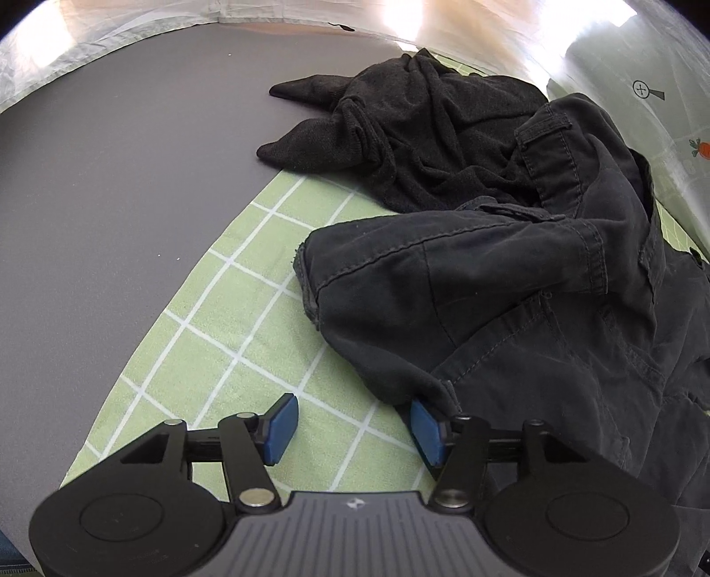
**Question:** Estimate the distance that separates the green checked cloth at column 249, row 328 and the grey mat at column 111, row 190. (in inches) Format: JSON
**Answer:** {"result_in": 7.3}

**Question:** What distance is the grey mat at column 111, row 190 from the camera at in inches? Format: JSON
**Answer:** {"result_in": 8.0}

**Question:** how far is the crumpled black knit garment at column 399, row 132 from the spot at column 483, row 333 in real life
(in inches) Format: JSON
**Answer:** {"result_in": 6.3}

